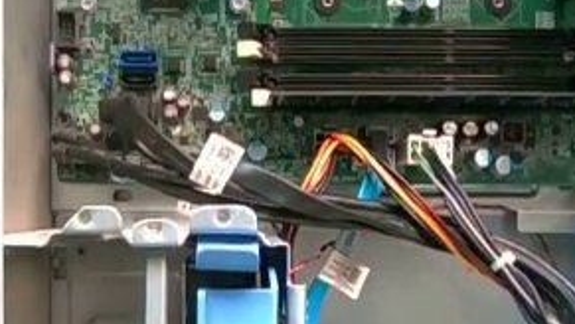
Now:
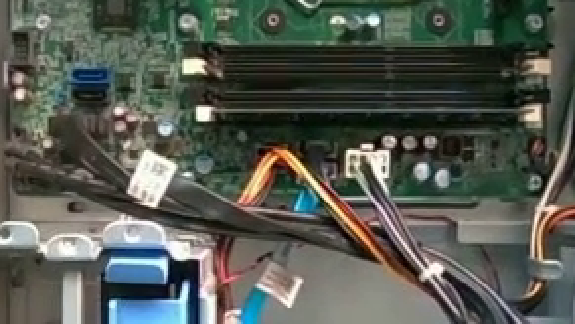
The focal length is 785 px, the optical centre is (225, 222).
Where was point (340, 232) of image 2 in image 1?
[409, 220]
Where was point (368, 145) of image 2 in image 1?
[430, 130]
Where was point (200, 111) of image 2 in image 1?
[257, 95]
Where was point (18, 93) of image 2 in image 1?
[64, 76]
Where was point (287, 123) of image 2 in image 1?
[344, 108]
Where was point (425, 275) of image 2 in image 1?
[498, 265]
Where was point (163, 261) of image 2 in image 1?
[255, 247]
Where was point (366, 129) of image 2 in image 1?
[426, 114]
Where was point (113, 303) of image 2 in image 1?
[202, 292]
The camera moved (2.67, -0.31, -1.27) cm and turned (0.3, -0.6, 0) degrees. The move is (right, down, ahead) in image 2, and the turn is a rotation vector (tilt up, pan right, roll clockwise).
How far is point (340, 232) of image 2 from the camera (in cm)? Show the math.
In image 1: (409, 220)
Lens distortion: small
With the camera's turn undone = (409, 220) rotated by (-0.3, 0.6, 0) degrees = (418, 224)
Parallax in x = 418 - 340 = 78 px
Pixels from centre = 418 - 225 = 193 px
Depth = (focal length × move right - pixels from centre × move ahead) / parallax = (785 × 2.67 - 193 × (-1.27)) / 78 = (2095.95 - (-245.11)) / 78 = 2341.06 / 78 = 30.0 cm
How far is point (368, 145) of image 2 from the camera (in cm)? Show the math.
In image 1: (430, 130)
Lens distortion: small
With the camera's turn undone = (430, 130) rotated by (-0.3, 0.6, 0) degrees = (439, 134)
Parallax in x = 439 - 368 = 71 px
Pixels from centre = 439 - 225 = 214 px
Depth = (focal length × move right - pixels from centre × move ahead) / parallax = (785 × 2.67 - 214 × (-1.27)) / 71 = (2095.95 - (-271.78)) / 71 = 2367.73 / 71 = 33.3 cm
